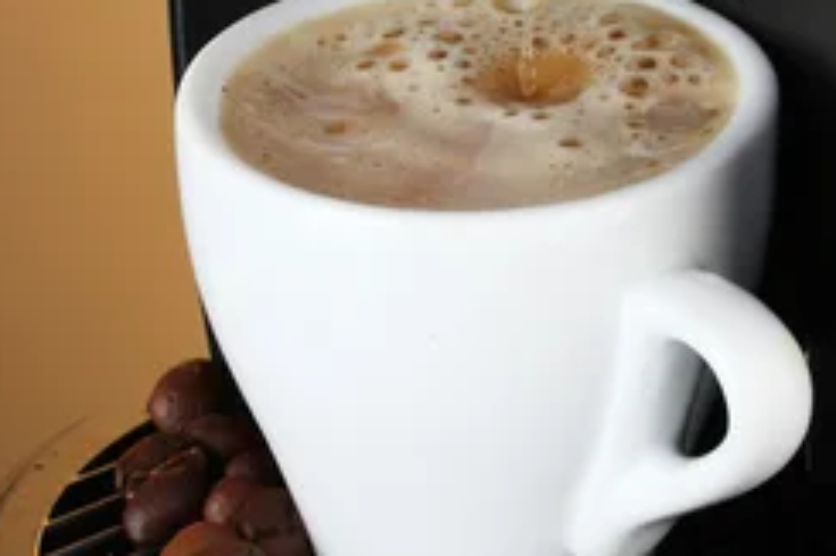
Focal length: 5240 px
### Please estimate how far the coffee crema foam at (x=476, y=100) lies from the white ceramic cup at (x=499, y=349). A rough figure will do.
5 cm.

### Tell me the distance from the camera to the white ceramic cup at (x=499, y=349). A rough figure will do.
70 cm.

